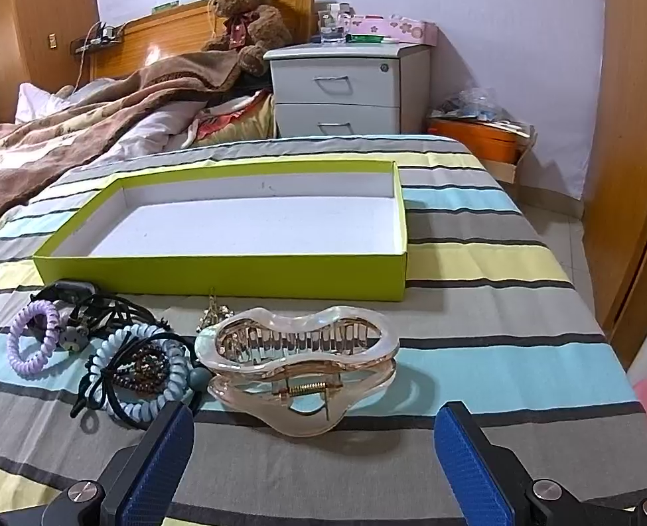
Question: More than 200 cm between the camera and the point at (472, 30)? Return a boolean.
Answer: False

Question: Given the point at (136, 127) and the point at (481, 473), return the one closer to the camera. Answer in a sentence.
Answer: In this photo, of the point at (136, 127) and the point at (481, 473), the one closer to the camera is the point at (481, 473).

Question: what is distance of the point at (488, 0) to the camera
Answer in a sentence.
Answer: The point at (488, 0) is at a depth of 112.5 cm.

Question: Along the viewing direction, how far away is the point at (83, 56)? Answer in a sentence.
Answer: The distance between the lens and the point at (83, 56) is 184.3 cm.

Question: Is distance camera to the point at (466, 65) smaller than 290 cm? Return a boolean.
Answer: True

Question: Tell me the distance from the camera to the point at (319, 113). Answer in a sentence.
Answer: The point at (319, 113) has a depth from the camera of 114.3 cm.

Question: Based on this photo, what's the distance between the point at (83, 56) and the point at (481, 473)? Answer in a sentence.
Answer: A straight line from the point at (83, 56) to the point at (481, 473) would be 258.4 cm long.

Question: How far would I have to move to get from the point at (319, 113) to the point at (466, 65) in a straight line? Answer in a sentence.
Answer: The Euclidean distance from the point at (319, 113) to the point at (466, 65) measures 60.8 cm.

